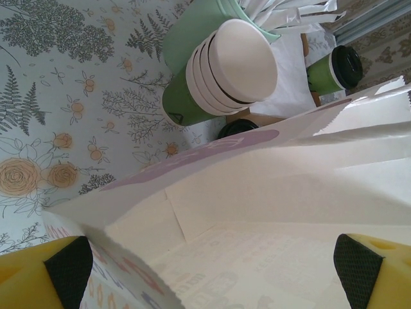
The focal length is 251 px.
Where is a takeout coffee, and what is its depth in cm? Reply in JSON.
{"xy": [334, 67], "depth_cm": 47.7}
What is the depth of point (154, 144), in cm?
35.1
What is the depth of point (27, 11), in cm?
28.8
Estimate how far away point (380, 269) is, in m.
0.070
